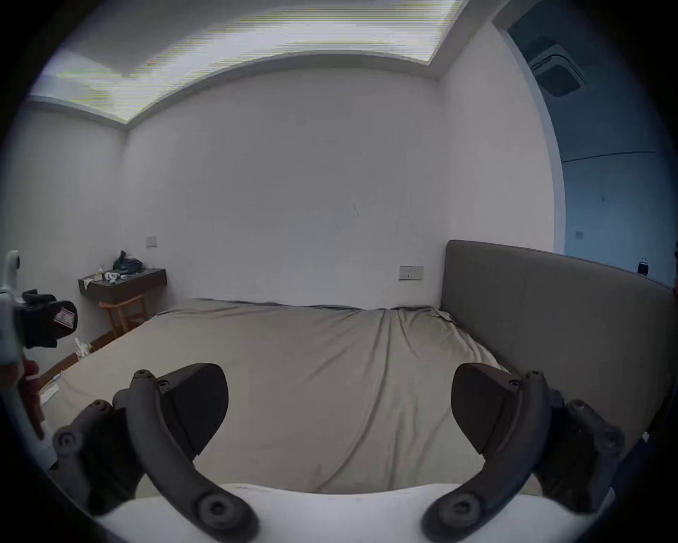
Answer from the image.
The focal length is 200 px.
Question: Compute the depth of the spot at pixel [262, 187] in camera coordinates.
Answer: That's 121.2 cm.

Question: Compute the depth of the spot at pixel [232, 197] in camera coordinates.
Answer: That's 122.2 cm.

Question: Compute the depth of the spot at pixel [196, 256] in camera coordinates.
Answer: That's 130.4 cm.

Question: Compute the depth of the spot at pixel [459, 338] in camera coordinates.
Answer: That's 91.0 cm.

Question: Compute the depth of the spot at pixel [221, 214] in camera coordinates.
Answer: That's 124.4 cm.

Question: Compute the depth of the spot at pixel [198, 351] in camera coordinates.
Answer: That's 72.1 cm.

